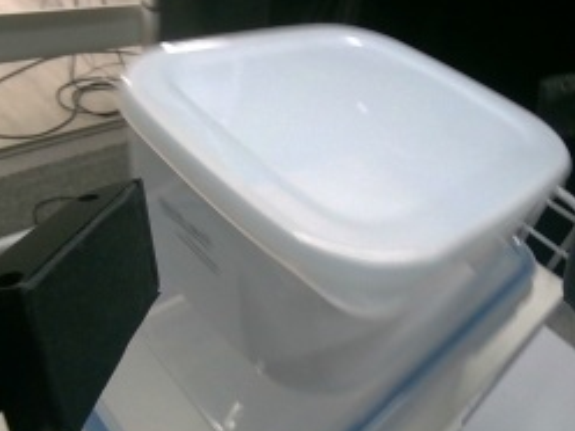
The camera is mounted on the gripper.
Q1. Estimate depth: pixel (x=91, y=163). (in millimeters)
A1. 1712

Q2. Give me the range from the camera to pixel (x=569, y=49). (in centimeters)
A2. 100.5

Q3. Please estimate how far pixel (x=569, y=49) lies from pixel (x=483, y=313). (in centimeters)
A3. 103.5

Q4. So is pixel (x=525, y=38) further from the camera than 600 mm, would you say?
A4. Yes

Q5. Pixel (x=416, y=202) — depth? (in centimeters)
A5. 16.3

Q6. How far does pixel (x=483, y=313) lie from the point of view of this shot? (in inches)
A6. 7.5

